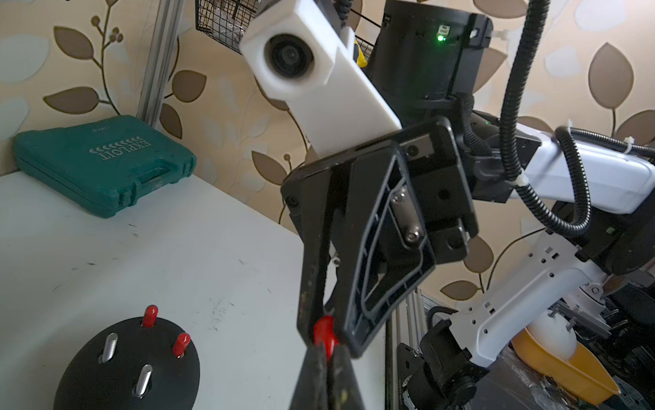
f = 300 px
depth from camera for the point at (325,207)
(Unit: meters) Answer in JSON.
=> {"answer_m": 0.147}
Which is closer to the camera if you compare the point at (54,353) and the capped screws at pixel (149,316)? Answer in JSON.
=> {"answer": "capped screws at pixel (149,316)"}
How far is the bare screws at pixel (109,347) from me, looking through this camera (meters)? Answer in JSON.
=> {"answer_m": 0.267}
